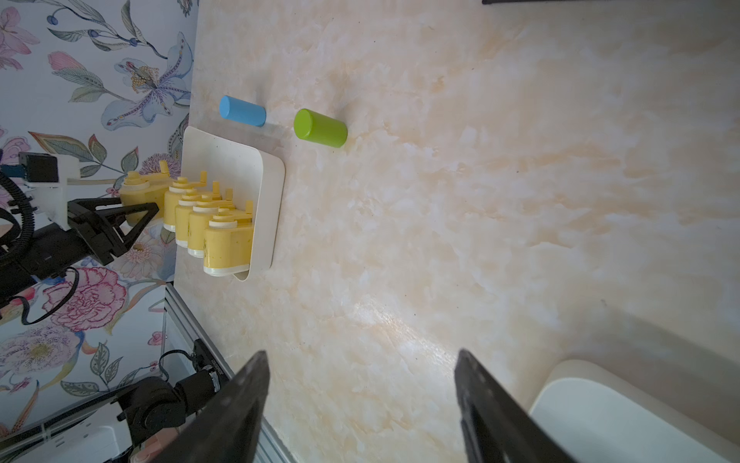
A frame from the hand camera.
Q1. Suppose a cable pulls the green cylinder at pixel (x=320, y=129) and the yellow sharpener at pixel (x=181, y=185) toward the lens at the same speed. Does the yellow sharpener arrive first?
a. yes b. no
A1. b

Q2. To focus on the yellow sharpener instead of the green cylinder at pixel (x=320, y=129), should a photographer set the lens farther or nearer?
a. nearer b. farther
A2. b

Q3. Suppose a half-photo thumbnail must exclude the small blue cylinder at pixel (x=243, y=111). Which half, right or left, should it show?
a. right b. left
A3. a

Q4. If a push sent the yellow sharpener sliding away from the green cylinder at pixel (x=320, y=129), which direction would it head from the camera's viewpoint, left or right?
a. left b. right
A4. a

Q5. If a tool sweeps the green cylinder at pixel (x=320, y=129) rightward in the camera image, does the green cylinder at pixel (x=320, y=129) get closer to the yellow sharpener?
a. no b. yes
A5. a

